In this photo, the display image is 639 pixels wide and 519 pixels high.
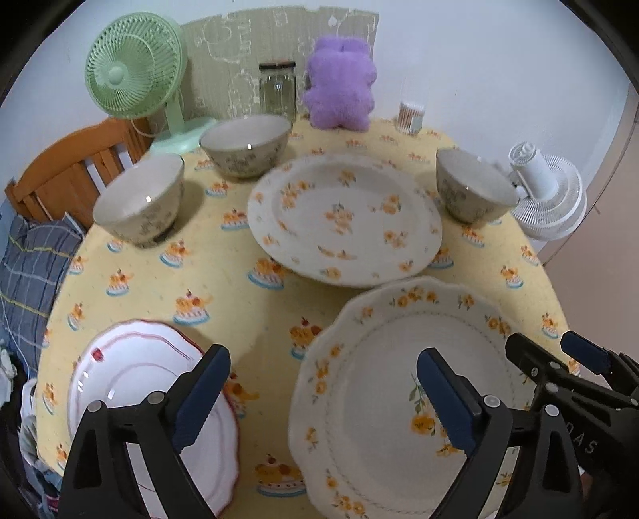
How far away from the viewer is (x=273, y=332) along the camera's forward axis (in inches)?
7.82

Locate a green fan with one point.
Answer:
[132,72]

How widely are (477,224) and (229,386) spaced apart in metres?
0.357

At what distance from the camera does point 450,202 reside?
0.856 ft

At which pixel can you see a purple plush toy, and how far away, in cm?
[344, 84], 34.8 cm

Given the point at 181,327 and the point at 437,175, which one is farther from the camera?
the point at 437,175

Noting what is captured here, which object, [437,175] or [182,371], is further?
[437,175]

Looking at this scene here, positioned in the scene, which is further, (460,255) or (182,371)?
(460,255)

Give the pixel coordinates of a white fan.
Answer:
(547, 192)

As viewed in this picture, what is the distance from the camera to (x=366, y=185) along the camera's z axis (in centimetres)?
29.4

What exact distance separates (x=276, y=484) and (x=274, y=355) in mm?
105

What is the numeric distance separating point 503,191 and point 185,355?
40.6 centimetres

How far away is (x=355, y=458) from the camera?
0.141 meters

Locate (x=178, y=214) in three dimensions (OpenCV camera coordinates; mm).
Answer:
(-187, -83, 272)

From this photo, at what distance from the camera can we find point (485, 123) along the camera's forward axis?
18.46 inches

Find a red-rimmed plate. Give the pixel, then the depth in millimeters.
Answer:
(140, 391), 149 millimeters

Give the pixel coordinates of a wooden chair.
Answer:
(68,172)

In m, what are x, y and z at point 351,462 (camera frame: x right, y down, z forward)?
(0.020, 0.130, 0.138)

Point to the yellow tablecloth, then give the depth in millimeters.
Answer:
[224, 280], 223 millimeters

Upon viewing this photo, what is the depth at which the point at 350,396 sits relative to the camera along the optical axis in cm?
15.9

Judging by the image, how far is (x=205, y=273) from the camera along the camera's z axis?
0.226 metres

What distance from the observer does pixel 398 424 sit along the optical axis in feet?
0.508

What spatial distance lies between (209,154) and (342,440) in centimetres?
32.6
